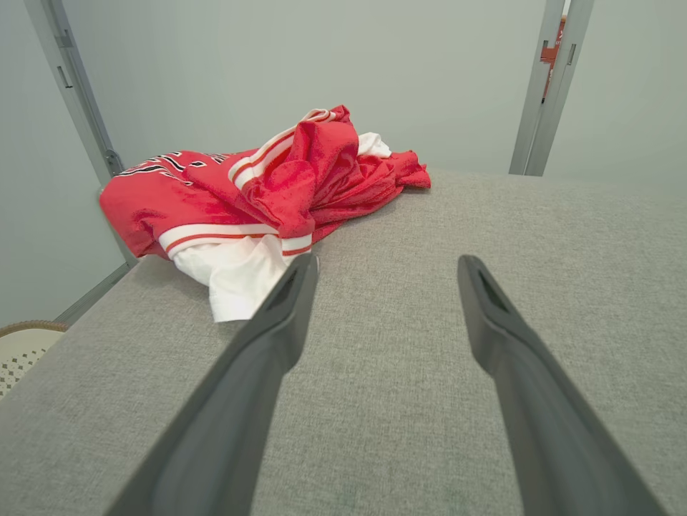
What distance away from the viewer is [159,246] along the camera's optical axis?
272 millimetres

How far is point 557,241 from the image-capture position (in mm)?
288

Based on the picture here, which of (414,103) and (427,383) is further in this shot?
(414,103)

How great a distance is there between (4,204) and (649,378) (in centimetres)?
81.8

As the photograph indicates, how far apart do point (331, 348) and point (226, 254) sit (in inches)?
3.97

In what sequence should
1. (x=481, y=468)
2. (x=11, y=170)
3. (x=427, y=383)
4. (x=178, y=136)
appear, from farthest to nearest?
1. (x=178, y=136)
2. (x=11, y=170)
3. (x=427, y=383)
4. (x=481, y=468)

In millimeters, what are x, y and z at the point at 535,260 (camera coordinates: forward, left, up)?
(271, -157, -2)

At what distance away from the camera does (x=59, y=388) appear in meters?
0.22

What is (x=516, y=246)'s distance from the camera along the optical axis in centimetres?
28.6

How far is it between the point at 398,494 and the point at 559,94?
2.364 feet

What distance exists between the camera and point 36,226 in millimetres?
617

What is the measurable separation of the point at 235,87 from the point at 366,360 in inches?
28.98

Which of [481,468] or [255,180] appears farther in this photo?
[255,180]

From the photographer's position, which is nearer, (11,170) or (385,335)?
(385,335)

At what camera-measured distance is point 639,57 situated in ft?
1.75

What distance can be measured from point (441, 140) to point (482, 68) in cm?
15.3

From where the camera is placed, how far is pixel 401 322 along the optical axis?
0.23m

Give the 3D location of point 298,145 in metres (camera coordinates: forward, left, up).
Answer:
(0.297, 0.037, 0.096)

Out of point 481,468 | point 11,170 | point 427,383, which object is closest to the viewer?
point 481,468

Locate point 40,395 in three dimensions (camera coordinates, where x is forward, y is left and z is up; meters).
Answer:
(0.216, 0.178, -0.081)

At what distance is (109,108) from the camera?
862 mm

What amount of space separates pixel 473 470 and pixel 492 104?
67.2 cm

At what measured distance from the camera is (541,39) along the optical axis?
1.847 ft
